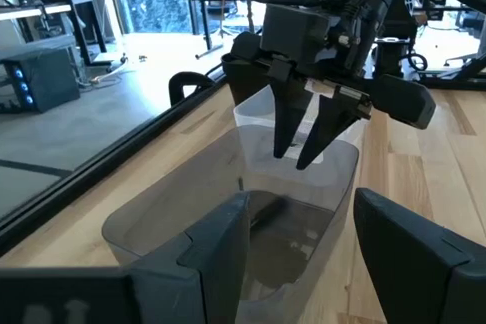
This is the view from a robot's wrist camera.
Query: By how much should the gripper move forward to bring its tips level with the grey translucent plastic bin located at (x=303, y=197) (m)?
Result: 0.230 m more.
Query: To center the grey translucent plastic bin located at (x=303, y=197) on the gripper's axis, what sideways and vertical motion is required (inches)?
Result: You'd move 1.1 in right and 4.9 in down.
